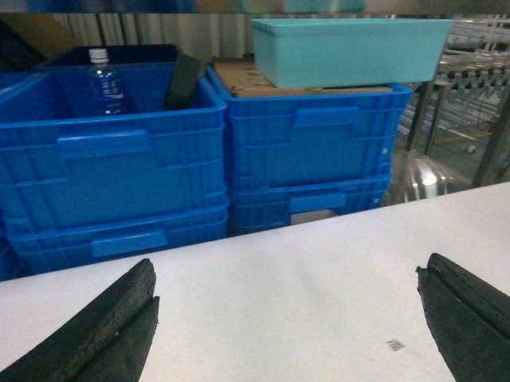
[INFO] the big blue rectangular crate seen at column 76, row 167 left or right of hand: Left.
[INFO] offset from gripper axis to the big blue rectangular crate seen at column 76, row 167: Left by 0.25 meters, then down by 0.11 meters.
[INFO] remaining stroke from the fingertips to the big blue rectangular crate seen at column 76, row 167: 0.30 meters.
